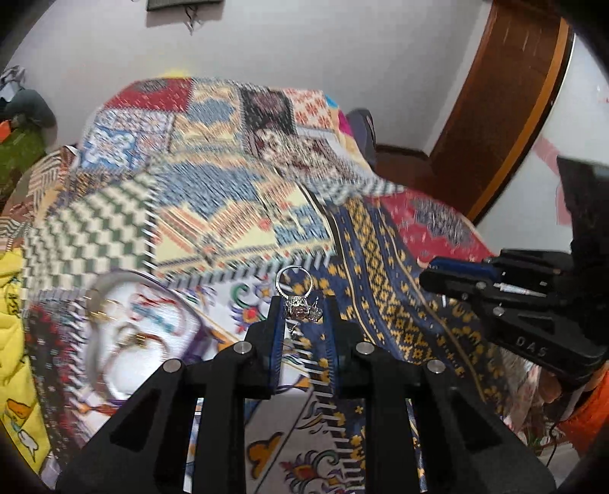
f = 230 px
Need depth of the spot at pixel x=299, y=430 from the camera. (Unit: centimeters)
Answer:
12.8
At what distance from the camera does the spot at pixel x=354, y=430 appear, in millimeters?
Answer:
133
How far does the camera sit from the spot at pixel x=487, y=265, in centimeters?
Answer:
13.3
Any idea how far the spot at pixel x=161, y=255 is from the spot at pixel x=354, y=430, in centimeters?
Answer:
21.6
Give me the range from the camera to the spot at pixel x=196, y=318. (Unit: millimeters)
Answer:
137
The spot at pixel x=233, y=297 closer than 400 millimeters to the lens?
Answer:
yes
